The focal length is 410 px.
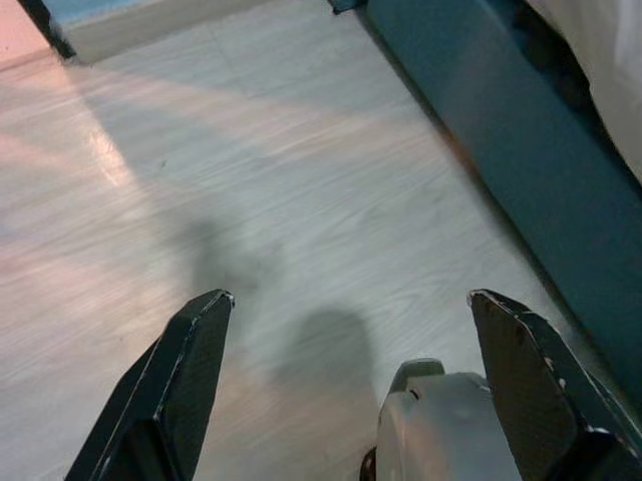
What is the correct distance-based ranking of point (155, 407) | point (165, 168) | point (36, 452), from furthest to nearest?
point (165, 168)
point (36, 452)
point (155, 407)

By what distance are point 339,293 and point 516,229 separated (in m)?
0.294

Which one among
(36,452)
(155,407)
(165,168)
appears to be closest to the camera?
(155,407)

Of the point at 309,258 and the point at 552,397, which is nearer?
the point at 552,397

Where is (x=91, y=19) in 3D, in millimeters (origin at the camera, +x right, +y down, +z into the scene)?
(-334, -316, 582)

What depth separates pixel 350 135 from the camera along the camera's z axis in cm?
66.5

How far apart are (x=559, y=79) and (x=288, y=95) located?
0.412 m

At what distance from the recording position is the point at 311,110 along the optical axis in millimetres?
677

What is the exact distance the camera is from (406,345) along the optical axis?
55.0 centimetres

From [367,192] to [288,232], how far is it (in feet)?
0.453

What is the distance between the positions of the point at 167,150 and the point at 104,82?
0.170m

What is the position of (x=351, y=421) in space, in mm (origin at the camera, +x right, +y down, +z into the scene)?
(35, 230, 512)

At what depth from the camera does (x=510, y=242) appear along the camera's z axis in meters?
0.618

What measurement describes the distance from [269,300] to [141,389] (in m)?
0.496

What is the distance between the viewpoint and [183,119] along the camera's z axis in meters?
0.647

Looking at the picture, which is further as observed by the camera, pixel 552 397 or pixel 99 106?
pixel 99 106

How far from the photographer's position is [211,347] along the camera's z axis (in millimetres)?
90

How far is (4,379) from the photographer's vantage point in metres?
0.498

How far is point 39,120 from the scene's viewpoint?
638 mm

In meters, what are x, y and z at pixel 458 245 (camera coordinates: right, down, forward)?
(0.201, 0.009, 0.609)

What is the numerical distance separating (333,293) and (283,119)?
0.979 ft

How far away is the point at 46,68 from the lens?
0.678 m

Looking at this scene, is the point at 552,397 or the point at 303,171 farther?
the point at 303,171
